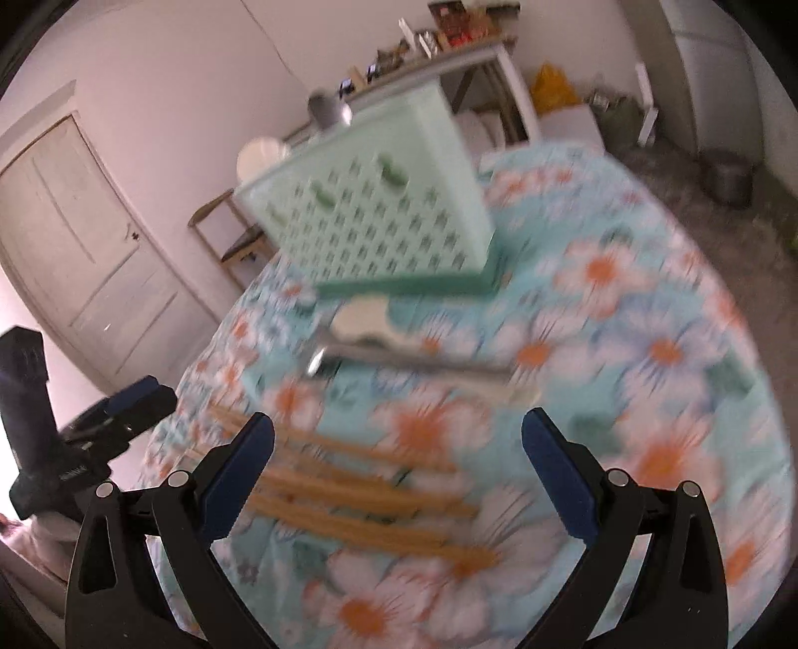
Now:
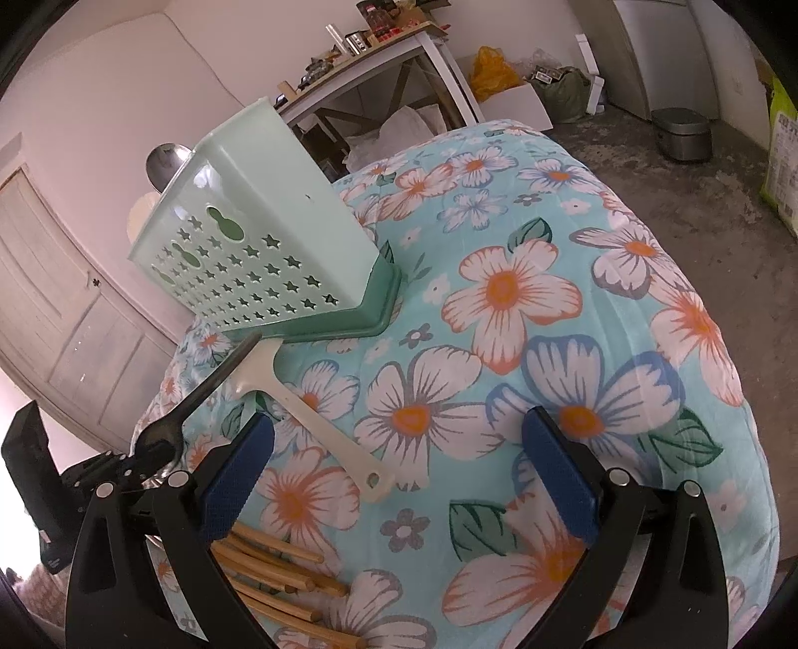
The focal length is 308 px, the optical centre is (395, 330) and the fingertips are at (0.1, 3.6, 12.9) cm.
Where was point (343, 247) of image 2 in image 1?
[477, 217]
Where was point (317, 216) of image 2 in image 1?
[467, 185]
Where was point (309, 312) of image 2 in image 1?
[428, 269]
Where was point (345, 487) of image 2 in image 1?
[476, 413]
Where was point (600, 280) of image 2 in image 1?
[668, 272]
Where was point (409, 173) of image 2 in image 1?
[506, 173]
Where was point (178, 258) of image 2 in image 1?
[308, 199]
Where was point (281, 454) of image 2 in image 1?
[400, 389]
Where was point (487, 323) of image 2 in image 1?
[591, 291]
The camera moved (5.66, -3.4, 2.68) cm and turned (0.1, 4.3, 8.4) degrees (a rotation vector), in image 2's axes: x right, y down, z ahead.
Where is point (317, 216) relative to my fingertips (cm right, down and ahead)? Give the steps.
In image 1: (467, 185)
Lens distortion: too large to triangulate
Depth by eye ≈ 14.5 cm
Right of the camera ≈ -4.0 cm
Down from the camera ≈ -5.8 cm
From the fingertips = (right, down, depth) - fingertips = (-4.0, -5.8, 14.5) - (0.1, 3.6, 12.9) = (-4.1, -9.4, 1.6) cm
If I closed now, would that point be between the fingertips? no
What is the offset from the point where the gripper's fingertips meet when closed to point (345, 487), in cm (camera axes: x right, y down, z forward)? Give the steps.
In image 1: (476, 413)
Lens distortion: too large to triangulate
Depth by eye ≈ 12.0 cm
Right of the camera ≈ -2.2 cm
Down from the camera ≈ 6.8 cm
From the fingertips = (right, down, depth) - fingertips = (-2.2, 6.8, 12.0) - (0.1, 3.6, 12.9) = (-2.3, 3.2, -0.9) cm
If I closed now, would that point be between the fingertips? no
